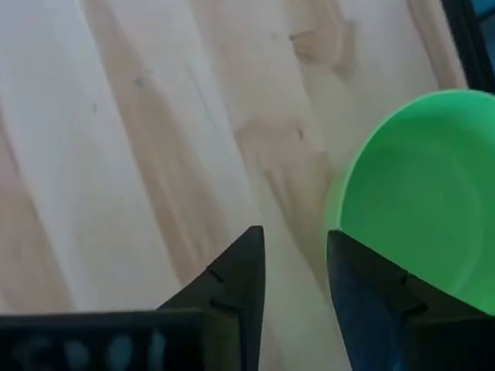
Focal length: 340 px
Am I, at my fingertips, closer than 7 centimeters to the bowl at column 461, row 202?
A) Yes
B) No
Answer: B
